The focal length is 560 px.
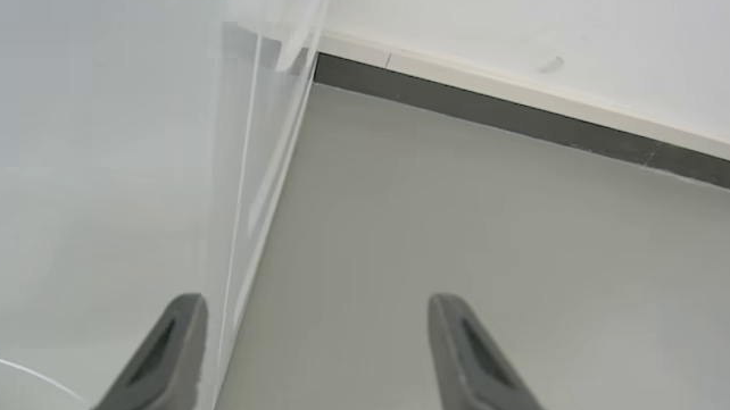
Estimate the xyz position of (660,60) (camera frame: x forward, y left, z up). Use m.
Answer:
(0.773, -0.370, 0.180)

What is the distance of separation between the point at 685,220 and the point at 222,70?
0.79m

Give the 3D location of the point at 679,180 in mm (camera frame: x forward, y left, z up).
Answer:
(870, -454, 34)

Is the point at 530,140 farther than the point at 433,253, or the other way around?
the point at 530,140

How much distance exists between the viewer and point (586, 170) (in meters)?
0.83

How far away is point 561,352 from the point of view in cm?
56.8

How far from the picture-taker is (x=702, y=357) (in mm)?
611

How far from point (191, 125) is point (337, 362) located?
0.37 m

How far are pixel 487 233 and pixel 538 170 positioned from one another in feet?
0.56

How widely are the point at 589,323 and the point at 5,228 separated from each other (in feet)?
1.85

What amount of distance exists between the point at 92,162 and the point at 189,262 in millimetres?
52

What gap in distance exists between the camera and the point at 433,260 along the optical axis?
62.4 cm

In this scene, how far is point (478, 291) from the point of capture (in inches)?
23.70

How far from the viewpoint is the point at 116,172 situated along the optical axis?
182 millimetres

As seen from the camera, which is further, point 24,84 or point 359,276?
point 359,276

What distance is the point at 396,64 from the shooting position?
2.659 feet

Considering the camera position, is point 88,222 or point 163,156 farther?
point 88,222

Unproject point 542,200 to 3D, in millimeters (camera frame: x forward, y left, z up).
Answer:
(755, -227, 4)

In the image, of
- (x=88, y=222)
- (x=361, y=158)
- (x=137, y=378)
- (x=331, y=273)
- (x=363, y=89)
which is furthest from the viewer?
(x=363, y=89)

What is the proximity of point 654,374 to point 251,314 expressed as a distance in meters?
0.41

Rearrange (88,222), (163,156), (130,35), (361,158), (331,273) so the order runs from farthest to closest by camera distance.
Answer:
1. (361,158)
2. (331,273)
3. (88,222)
4. (163,156)
5. (130,35)

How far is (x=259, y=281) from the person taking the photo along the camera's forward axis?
0.55 metres

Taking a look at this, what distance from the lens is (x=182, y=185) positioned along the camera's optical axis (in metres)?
0.18
